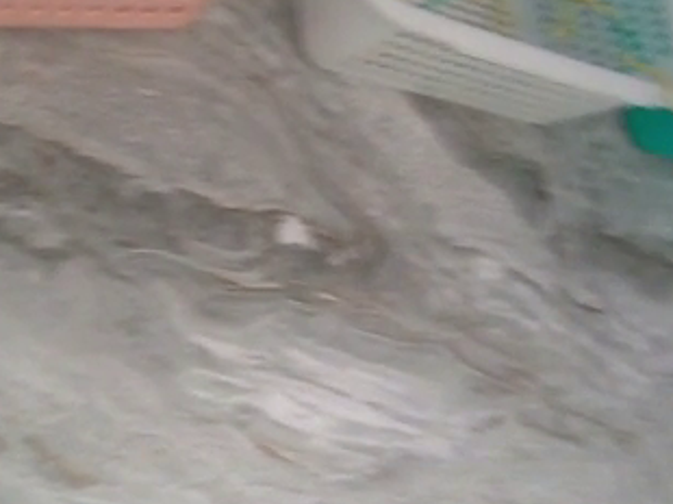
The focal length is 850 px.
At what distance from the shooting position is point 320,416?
0.421 m

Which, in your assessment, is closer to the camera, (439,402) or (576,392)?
(439,402)

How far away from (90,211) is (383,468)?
190 mm

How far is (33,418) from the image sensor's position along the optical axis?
0.345 meters

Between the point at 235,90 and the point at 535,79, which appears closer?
the point at 235,90

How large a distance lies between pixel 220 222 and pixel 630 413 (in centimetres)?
28.6

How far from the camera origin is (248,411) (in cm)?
40.1

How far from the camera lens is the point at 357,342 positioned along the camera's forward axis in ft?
1.468

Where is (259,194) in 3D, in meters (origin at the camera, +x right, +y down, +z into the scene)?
(-0.041, -0.030, 0.445)

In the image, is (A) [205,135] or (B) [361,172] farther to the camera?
(B) [361,172]

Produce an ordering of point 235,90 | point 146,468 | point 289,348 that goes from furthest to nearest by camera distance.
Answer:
point 235,90
point 289,348
point 146,468

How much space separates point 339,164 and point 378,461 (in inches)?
6.36

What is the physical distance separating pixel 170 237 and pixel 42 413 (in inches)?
4.07

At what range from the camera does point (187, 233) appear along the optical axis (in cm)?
41.4

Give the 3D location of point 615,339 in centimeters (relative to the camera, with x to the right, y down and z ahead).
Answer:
(17.4, 5.4, 55.7)

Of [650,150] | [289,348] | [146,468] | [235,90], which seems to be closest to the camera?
[146,468]

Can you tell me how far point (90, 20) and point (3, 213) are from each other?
0.110m

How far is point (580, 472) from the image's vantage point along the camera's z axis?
50.2 centimetres

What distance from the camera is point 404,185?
1.654ft

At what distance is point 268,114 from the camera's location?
46.6 cm

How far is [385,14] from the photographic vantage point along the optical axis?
38.9 cm

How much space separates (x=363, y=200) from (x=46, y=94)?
0.602 feet

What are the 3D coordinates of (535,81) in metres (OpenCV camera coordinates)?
(0.112, -0.097, 0.490)
